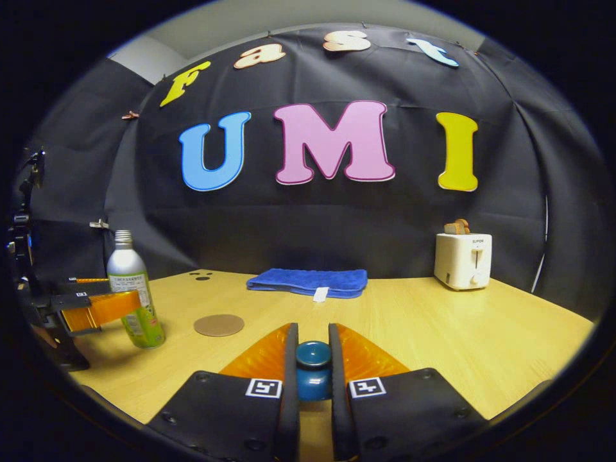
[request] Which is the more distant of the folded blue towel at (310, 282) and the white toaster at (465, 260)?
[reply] The folded blue towel.
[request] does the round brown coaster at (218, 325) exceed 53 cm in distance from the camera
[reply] No.
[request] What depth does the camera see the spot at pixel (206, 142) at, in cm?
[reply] 65.3 cm.
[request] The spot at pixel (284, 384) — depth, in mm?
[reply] 67 mm.
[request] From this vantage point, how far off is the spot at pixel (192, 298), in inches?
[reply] 19.1 in.
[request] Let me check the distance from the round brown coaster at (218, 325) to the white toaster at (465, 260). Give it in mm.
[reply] 622 mm.
